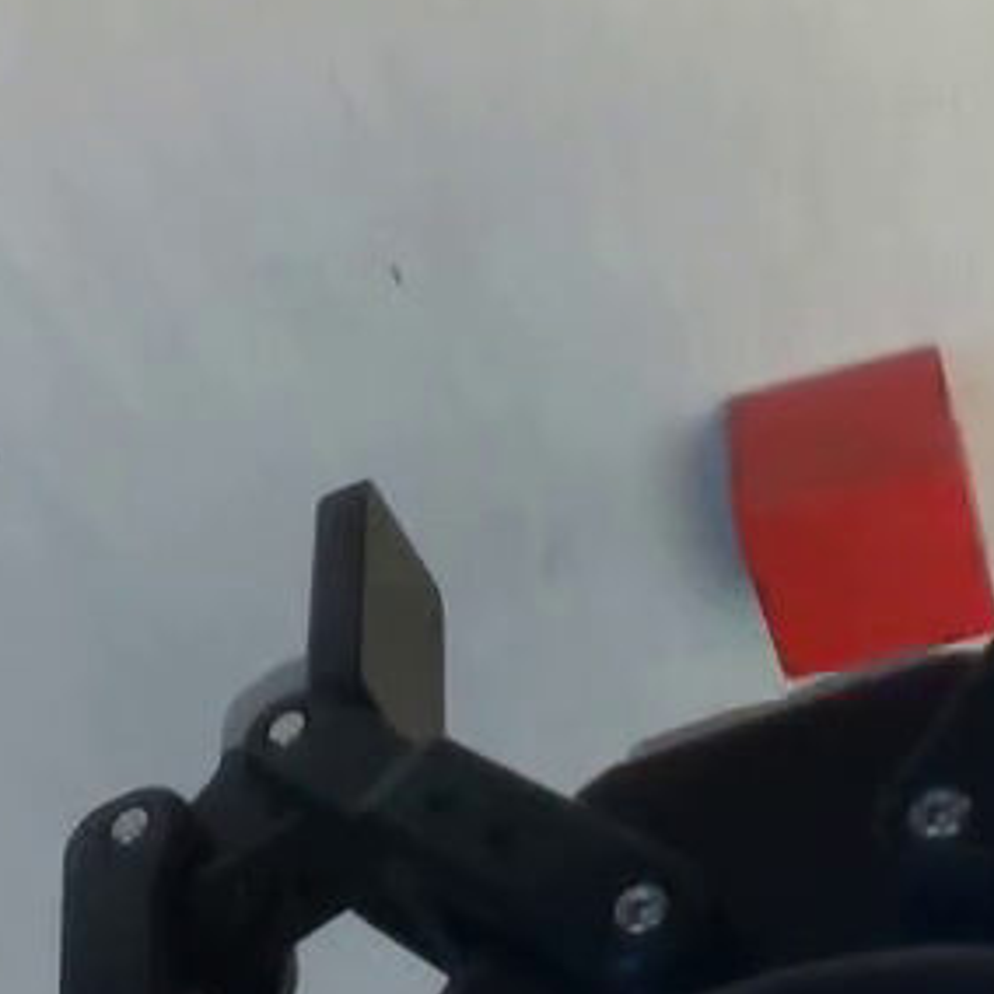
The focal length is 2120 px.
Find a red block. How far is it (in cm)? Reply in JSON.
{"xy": [848, 470], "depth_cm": 45.4}
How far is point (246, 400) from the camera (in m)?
0.50
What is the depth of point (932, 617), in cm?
46.7
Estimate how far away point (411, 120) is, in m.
0.45
